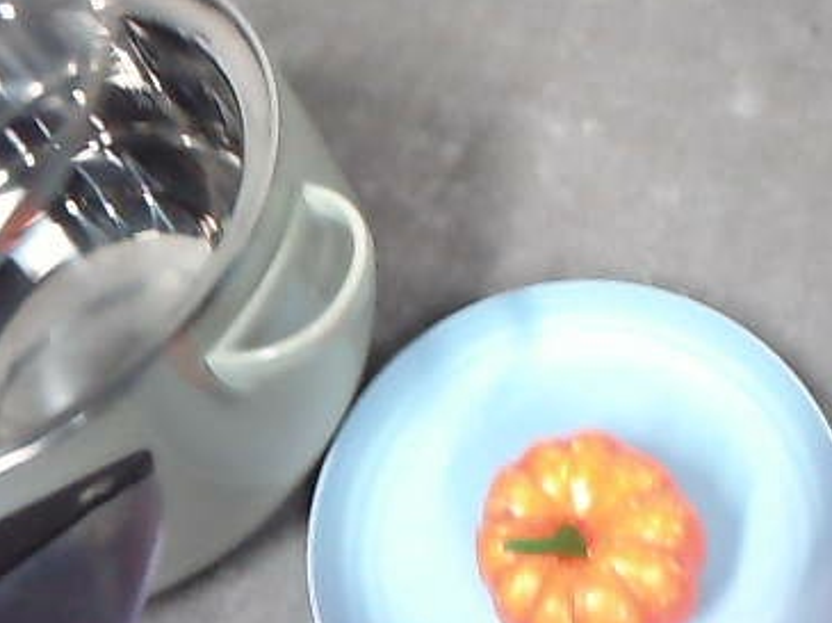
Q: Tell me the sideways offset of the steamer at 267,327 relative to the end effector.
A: From here, 3.3 in to the left.
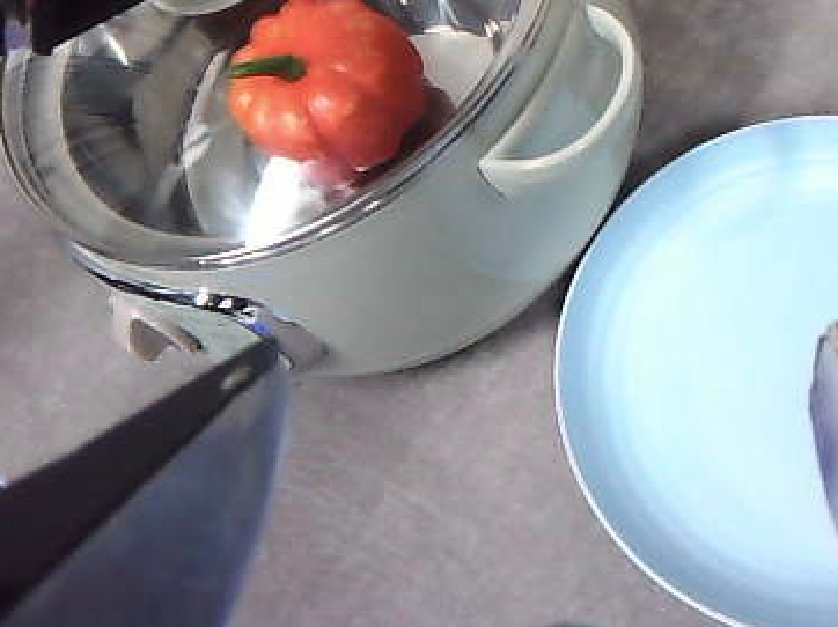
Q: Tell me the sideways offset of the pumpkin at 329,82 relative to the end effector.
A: From here, 3.4 in to the left.
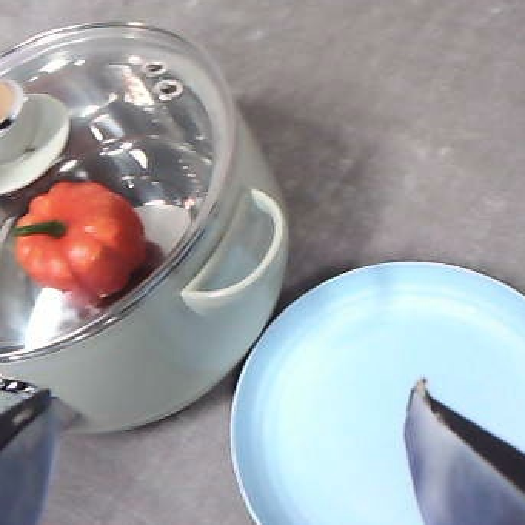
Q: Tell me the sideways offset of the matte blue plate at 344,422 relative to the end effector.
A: From here, 2.7 in to the right.
